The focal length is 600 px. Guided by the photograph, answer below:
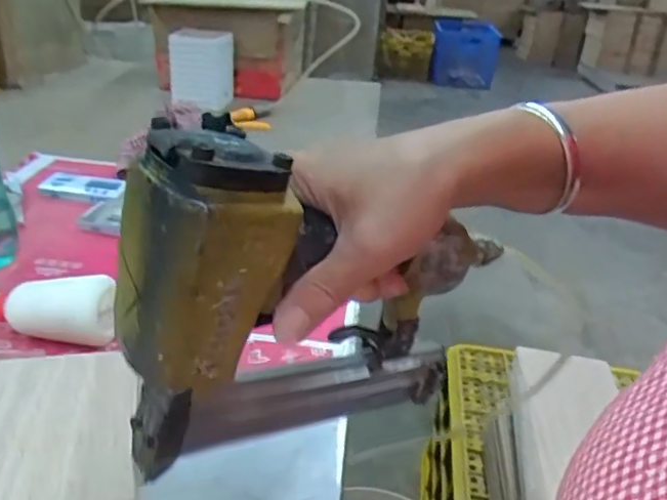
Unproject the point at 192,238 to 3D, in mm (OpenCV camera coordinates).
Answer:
(-51, -4, 214)

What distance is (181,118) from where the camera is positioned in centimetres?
101.8

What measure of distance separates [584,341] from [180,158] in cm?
185.5

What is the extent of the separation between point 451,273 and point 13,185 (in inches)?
29.70

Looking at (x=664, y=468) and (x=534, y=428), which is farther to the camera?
(x=534, y=428)

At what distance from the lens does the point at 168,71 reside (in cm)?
137.5

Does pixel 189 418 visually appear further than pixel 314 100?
No

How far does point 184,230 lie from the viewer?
212 millimetres

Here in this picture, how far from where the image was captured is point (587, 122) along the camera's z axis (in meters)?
0.333

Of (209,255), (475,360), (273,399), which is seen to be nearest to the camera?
(209,255)

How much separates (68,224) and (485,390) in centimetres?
77.6

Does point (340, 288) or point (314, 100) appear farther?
point (314, 100)

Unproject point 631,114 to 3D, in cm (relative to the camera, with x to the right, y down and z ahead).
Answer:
(16.3, -7.5, 34.0)

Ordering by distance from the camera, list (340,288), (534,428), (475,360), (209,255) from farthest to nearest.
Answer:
(475,360) > (534,428) > (340,288) > (209,255)

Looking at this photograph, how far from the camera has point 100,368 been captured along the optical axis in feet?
1.238

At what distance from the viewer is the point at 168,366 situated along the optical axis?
237 millimetres

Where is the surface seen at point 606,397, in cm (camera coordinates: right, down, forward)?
(32.6, 17.7, 74.2)

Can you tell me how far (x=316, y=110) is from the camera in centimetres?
128.6

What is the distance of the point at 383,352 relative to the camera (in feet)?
1.205

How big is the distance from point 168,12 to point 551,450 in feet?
3.656

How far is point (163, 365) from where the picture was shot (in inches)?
9.30

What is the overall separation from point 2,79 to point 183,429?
1279mm

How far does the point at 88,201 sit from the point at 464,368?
29.74 inches
